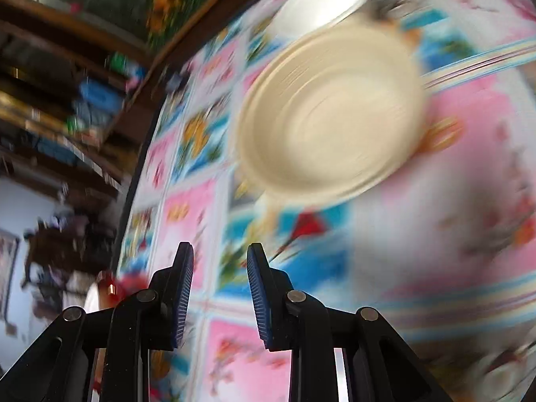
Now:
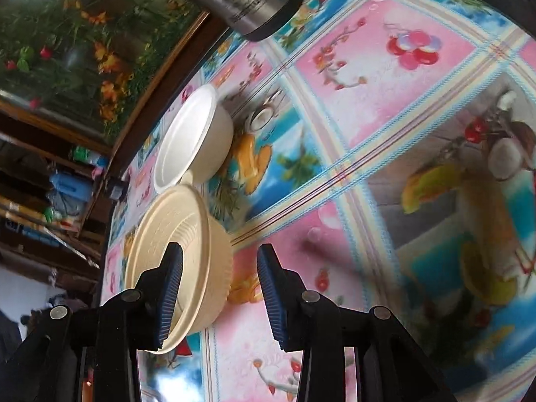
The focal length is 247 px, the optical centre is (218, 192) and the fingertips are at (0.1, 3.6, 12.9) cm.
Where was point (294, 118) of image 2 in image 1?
[438, 16]
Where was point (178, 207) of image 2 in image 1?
[321, 55]
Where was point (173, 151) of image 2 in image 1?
[302, 9]
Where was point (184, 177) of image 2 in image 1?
[335, 24]
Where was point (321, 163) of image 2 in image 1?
[477, 48]
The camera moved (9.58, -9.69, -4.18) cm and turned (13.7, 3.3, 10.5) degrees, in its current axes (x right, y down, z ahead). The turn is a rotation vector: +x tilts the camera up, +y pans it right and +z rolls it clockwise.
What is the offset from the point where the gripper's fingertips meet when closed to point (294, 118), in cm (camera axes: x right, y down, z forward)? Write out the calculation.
In image 1: (438, 16)
Lens distortion: too large to triangulate
Estimated depth ≈ 18.9 cm
Right of the camera ≈ 6.2 cm
Down from the camera ≈ -6.1 cm
Offset = (right, down, depth) - fingertips = (6.2, -6.1, 18.9) - (0.1, 3.6, 12.9) = (6.1, -9.7, 6.0) cm
Between the fingers? no
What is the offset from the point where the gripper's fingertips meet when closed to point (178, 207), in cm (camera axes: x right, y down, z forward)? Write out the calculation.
In image 1: (321, 55)
Lens distortion: too large to triangulate
Estimated depth ≈ 21.9 cm
Right of the camera = (x - centre x) × depth / focal length = (178 - 218) × 21.9 / 247 = -3.5 cm
Down from the camera = (y - centre y) × depth / focal length = (207 - 192) × 21.9 / 247 = 1.3 cm
Offset = (right, down, depth) - fingertips = (-3.5, 1.3, 21.9) - (0.1, 3.6, 12.9) = (-3.6, -2.3, 9.0) cm
Between the fingers? no
